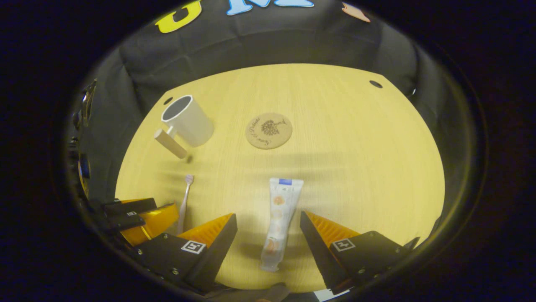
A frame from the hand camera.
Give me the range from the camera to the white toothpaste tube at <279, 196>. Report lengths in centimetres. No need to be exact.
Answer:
16 cm
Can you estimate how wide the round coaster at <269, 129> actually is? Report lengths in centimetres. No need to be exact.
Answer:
9 cm
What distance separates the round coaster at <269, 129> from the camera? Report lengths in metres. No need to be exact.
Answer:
0.24 m
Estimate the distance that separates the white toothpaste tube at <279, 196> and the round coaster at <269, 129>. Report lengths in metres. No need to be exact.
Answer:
0.14 m
